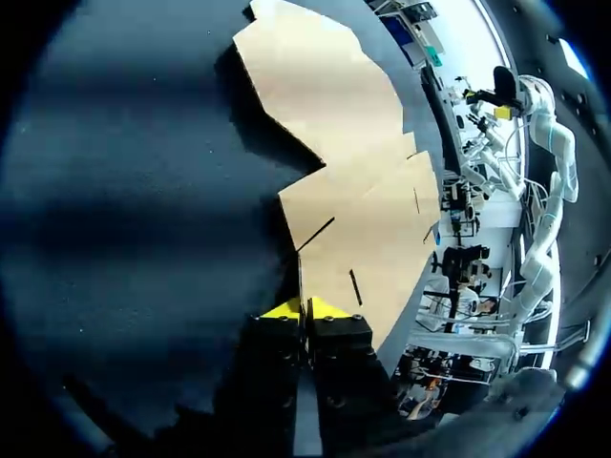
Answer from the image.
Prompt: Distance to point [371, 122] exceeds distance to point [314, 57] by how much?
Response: Approx. 0.048 m

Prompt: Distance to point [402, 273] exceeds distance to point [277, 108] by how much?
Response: Approx. 0.108 m

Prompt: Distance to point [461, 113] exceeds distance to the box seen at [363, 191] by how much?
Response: Approx. 2.668 m

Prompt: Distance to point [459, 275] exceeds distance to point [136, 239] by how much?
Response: Approx. 2.418 m

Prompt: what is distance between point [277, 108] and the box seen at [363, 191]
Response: Approx. 0.096 m

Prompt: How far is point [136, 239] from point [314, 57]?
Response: Approx. 0.187 m

